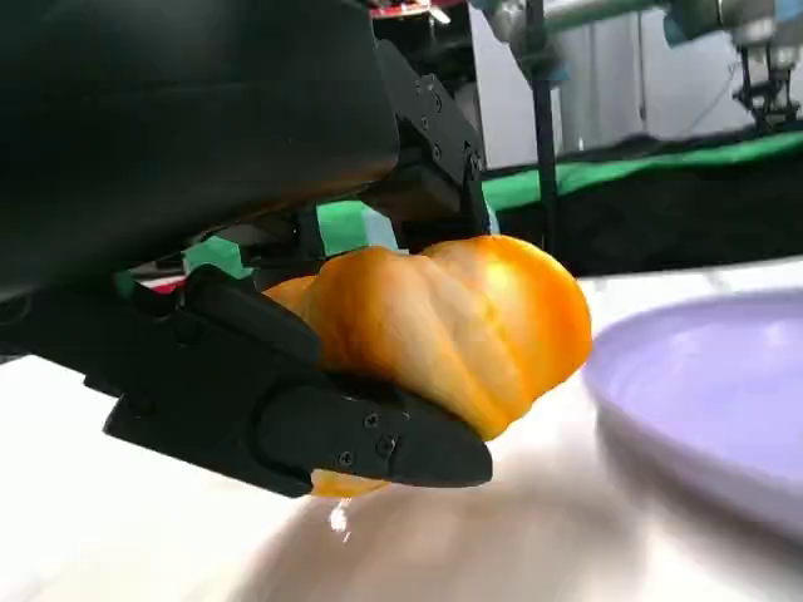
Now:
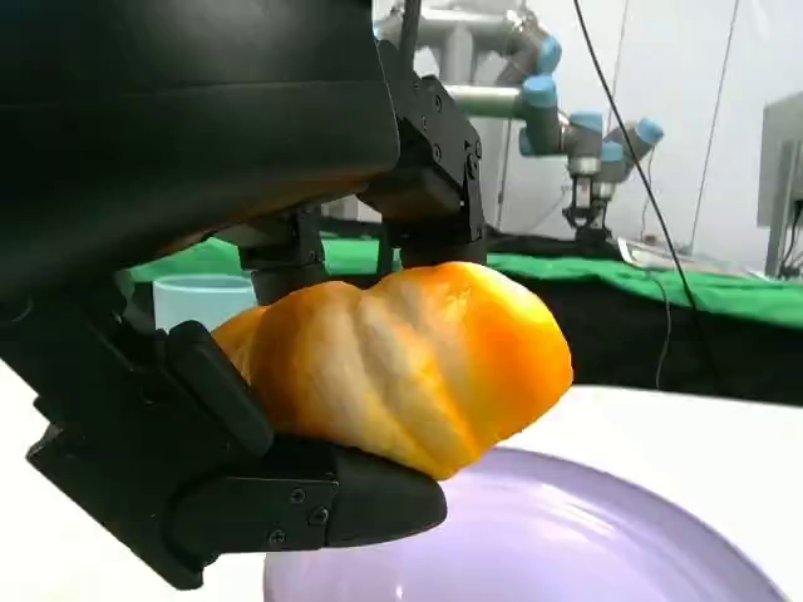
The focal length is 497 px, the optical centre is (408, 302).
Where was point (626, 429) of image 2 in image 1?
out of view
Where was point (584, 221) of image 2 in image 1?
[762, 101]
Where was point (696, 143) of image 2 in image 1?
out of view
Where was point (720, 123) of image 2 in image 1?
out of view
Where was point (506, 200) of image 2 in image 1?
[650, 111]
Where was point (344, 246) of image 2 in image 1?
[500, 181]
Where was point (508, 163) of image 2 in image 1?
[645, 71]
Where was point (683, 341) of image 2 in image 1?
out of view
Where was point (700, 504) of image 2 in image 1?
out of view
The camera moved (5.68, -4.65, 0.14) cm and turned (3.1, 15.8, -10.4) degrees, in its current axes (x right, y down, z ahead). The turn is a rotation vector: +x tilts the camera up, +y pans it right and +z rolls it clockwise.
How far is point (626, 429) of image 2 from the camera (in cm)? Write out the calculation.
Same point in image 1: out of view, so can't triangulate
Depth ≈ 39.0 cm
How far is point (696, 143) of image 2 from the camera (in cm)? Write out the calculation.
Same point in image 1: out of view, so can't triangulate
Depth ≈ 156.5 cm
